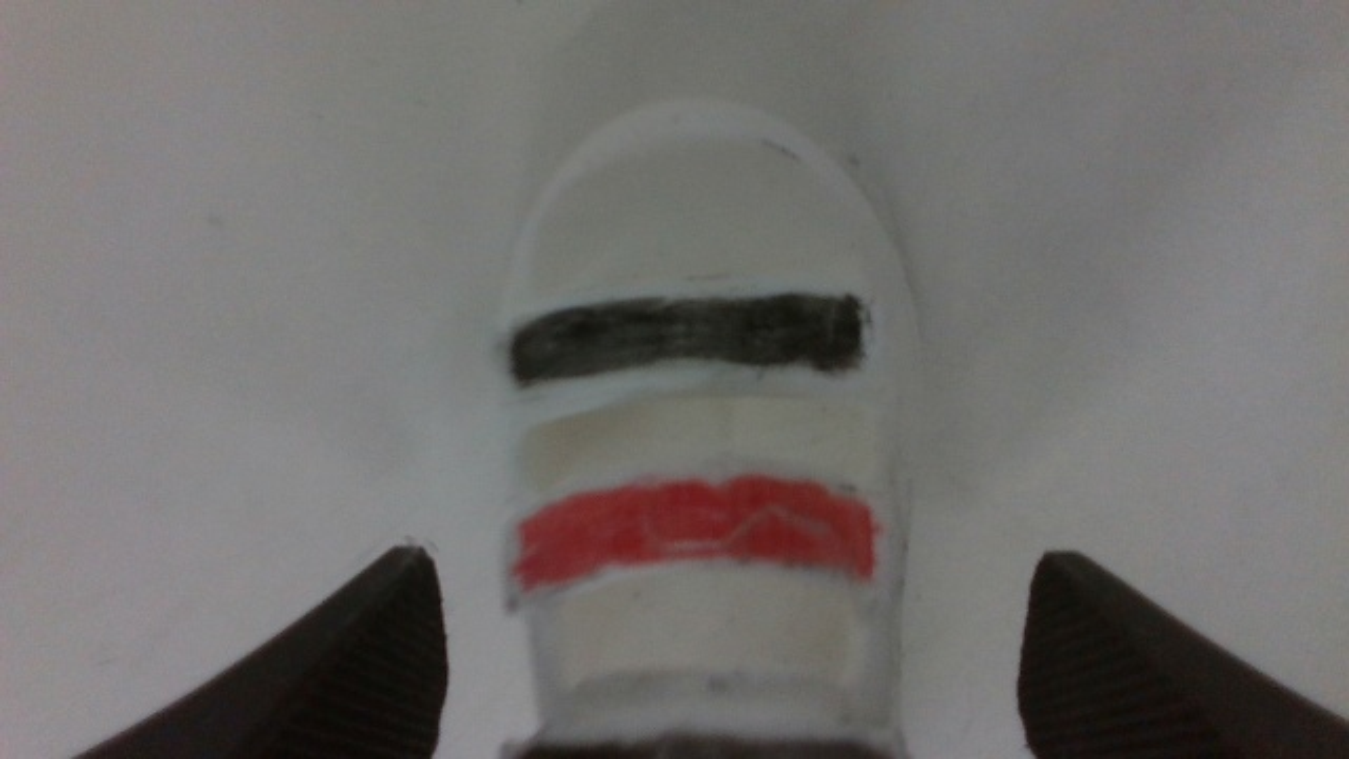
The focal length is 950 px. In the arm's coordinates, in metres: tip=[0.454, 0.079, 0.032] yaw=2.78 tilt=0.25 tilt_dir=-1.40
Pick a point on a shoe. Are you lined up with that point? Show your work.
Shoe: pixel (696, 336)
Spot straight below the gripper: (728, 631)
Offset right in the image ≈ -0.004 m
Offset up in the image ≈ 0.037 m
Image right, in the arm's axes = (cos(yaw), sin(yaw)) = (cos(2.78), sin(2.78)) = (-0.935, 0.354)
Image up, in the arm's axes = (-sin(yaw), cos(yaw)) = (-0.354, -0.935)
Move = offset right · image right + offset up · image up = -0.004 · (-0.935, 0.354) + 0.037 · (-0.354, -0.935) = (-0.009, -0.036) m
New position = tip + move = (0.454, 0.079) + (-0.009, -0.036) = (0.445, 0.043) m
Distance to move = √((-0.009)² + (-0.036)²) = 0.037 m
Lined up (within 0.02 m)? 0.037 ≥ 0.02, so no
